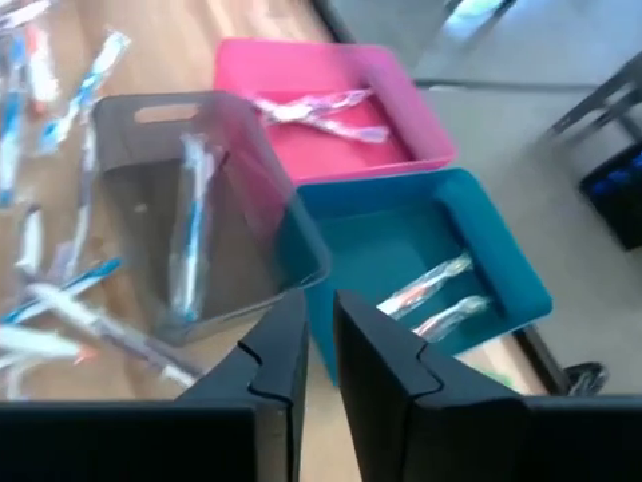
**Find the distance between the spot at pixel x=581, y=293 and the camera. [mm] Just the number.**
2153

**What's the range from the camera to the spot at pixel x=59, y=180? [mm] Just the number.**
356

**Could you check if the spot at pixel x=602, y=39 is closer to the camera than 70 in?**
No.

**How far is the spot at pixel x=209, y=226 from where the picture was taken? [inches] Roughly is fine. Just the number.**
16

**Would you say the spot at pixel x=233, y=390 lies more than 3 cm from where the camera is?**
Yes.

